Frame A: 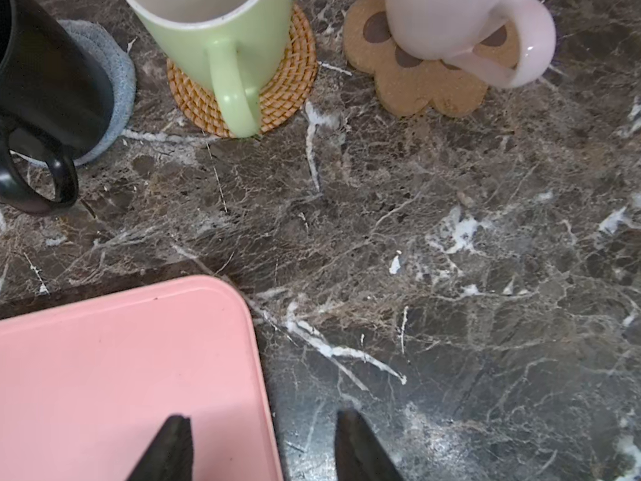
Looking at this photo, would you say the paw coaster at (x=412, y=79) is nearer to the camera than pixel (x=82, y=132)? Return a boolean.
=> false
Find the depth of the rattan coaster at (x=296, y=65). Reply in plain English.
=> I'd say 26.2 cm.
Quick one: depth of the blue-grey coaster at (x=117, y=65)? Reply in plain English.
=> The blue-grey coaster at (x=117, y=65) sits about 25.4 cm away.
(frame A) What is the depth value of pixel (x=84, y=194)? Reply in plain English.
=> 25.6 cm, roughly.
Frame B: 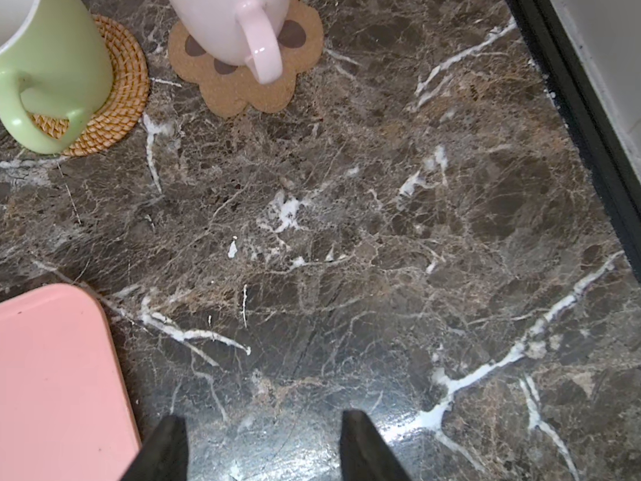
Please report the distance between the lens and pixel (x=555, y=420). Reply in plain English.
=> Roughly 29.2 cm.
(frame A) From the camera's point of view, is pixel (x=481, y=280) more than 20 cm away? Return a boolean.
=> true
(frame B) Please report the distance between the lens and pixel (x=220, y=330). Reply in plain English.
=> 27.4 cm.
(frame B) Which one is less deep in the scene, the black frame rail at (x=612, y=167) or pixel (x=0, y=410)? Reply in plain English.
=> Pixel (x=0, y=410), it seems.
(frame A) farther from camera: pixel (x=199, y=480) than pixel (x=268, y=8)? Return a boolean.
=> true
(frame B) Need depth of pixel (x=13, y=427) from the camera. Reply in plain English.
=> I'd estimate 25.4 cm.
